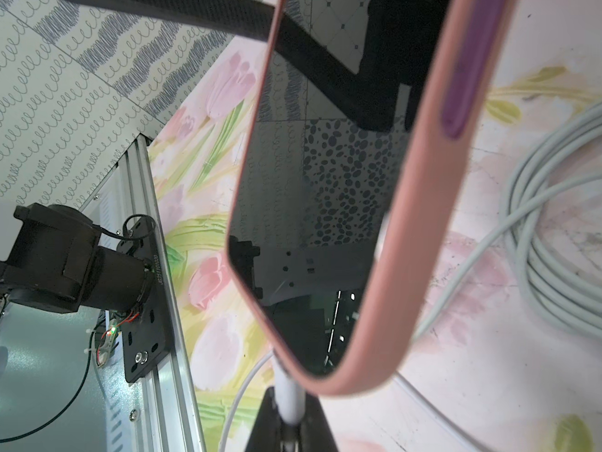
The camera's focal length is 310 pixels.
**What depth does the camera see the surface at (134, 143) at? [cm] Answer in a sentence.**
The estimated depth of the surface at (134, 143) from the camera is 57 cm.

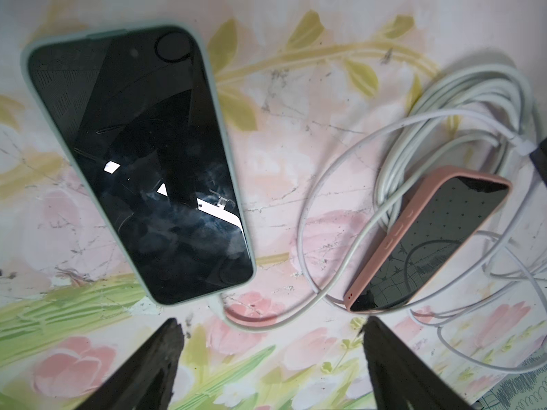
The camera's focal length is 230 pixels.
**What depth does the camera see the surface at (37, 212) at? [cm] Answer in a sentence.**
The estimated depth of the surface at (37, 212) from the camera is 12 cm.

